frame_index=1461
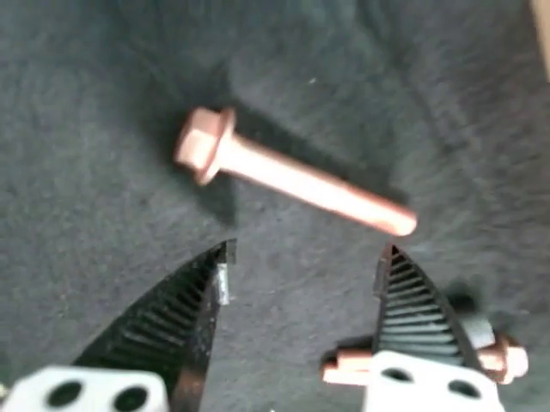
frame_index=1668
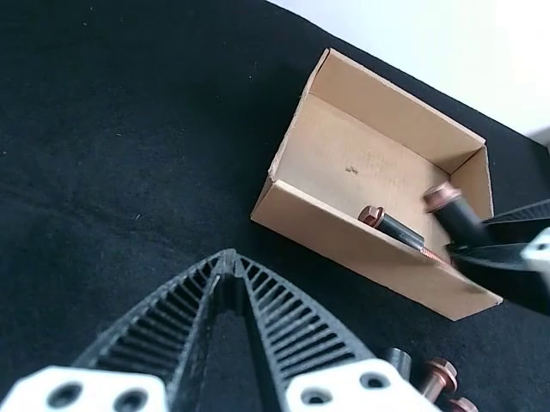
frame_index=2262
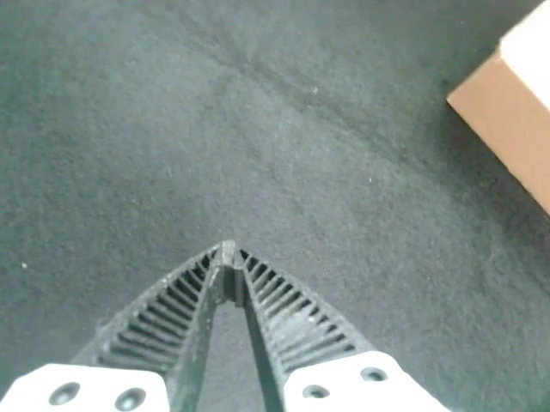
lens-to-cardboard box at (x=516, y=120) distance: 19.0 centimetres
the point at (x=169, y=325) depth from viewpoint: 9.1 centimetres
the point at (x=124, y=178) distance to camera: 16.5 centimetres
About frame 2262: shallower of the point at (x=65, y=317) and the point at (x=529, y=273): The point at (x=65, y=317)
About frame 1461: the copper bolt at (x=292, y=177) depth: 12.2 centimetres
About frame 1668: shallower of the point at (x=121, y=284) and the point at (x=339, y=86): The point at (x=121, y=284)
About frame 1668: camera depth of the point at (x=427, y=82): 49.3 centimetres
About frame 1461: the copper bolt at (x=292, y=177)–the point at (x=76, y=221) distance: 8.1 centimetres
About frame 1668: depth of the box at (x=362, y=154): 33.7 centimetres
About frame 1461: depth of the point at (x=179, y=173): 13.1 centimetres
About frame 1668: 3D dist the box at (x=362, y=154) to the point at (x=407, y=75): 20.5 centimetres
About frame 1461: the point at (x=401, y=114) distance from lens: 12.0 centimetres
